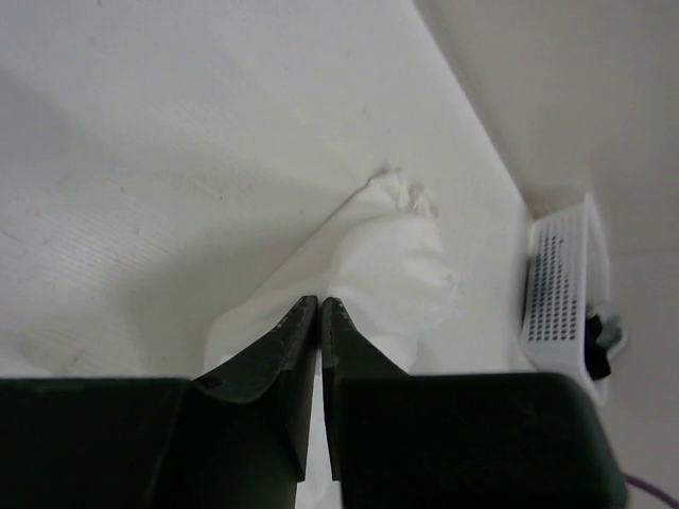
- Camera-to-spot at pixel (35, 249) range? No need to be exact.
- 21cm
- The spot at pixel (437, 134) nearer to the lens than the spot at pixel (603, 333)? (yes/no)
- Yes
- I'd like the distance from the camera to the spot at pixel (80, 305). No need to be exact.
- 22cm
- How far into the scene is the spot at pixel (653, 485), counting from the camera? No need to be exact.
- 69cm
